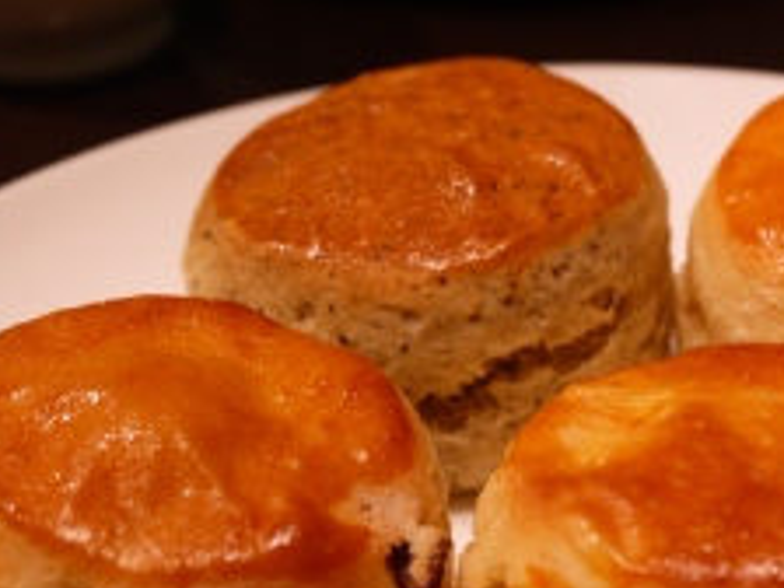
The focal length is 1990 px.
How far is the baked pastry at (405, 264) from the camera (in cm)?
27.0
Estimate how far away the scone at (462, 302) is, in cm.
27.0
